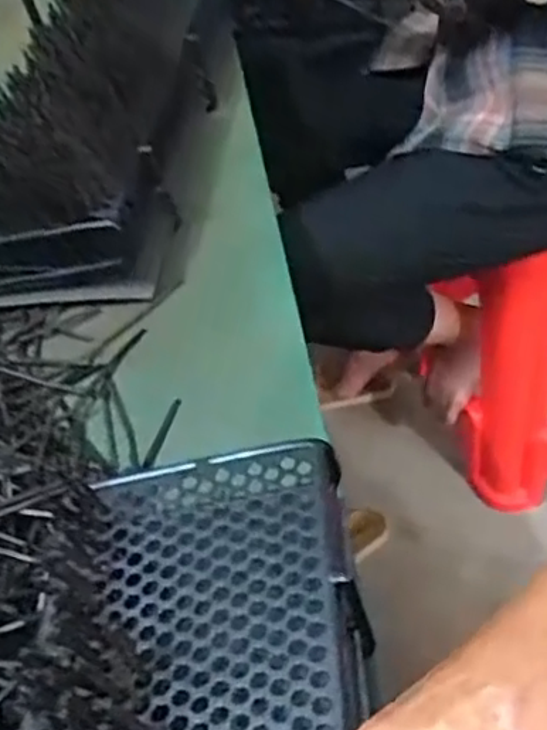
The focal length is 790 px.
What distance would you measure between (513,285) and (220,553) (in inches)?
26.98

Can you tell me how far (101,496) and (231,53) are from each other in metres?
0.620

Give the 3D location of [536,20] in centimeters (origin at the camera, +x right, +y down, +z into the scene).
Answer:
(24.7, -31.9, 73.5)

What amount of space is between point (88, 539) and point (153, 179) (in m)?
0.390

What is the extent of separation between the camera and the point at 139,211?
0.724 m

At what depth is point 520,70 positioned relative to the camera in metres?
0.760

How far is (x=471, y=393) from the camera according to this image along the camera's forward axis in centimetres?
113.3

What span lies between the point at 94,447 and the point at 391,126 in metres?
0.674

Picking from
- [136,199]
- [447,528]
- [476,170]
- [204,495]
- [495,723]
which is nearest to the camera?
[495,723]

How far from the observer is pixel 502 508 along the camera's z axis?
117.3 centimetres

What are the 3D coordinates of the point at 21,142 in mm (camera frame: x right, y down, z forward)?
(-184, -166, 677)

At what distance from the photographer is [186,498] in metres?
0.425

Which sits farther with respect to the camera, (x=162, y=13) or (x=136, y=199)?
(x=162, y=13)

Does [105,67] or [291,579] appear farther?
[105,67]

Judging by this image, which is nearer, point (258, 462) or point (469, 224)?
point (258, 462)

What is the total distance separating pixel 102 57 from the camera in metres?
0.766

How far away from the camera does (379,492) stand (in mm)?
1203

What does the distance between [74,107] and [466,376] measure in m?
0.635

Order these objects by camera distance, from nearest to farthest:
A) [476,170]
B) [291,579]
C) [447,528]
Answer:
[291,579]
[476,170]
[447,528]

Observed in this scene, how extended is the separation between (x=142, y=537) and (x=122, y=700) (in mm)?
85

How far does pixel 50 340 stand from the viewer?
26.86 inches

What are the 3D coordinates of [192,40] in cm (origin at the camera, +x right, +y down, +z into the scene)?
(-7.1, -31.3, 83.9)

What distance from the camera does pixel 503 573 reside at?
107.2cm
